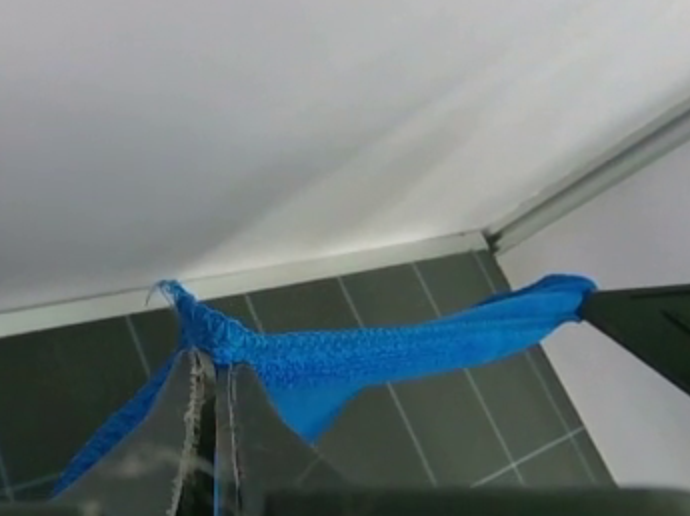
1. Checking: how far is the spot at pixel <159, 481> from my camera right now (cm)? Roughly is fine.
8 centimeters
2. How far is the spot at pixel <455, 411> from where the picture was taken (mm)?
664 millimeters
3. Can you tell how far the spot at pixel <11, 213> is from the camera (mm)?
338 millimeters
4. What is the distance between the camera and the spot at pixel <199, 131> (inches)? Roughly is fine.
14 inches
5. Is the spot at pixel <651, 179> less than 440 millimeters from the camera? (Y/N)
N
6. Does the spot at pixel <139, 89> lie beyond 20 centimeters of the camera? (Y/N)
Y
